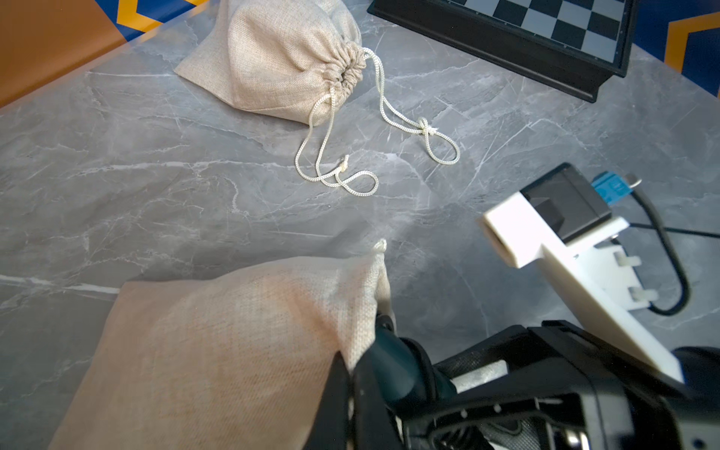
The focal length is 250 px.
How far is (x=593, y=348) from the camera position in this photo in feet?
0.39

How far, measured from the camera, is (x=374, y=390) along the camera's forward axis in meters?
0.07

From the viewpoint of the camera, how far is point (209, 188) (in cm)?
26.7

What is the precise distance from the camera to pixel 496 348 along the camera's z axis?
148mm

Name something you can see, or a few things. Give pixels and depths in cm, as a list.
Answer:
- grey marbled desk (155, 194): 26.3 cm
- chessboard (545, 32): 30.0 cm

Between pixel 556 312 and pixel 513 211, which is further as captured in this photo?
pixel 556 312

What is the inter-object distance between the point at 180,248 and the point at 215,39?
0.24 metres

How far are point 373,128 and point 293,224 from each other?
14.1 cm

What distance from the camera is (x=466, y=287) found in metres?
0.24

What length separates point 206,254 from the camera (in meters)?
0.25

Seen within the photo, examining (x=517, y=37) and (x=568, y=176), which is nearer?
(x=568, y=176)

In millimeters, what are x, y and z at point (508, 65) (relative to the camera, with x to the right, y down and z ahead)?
(203, -190, 328)

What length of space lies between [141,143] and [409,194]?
302 mm

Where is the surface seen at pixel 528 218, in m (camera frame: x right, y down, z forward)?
(0.085, -0.001, 0.121)

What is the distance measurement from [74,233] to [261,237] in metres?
0.18

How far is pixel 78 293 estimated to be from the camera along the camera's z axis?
231 millimetres

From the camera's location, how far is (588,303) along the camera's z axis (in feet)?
0.37

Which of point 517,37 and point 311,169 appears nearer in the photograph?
point 311,169
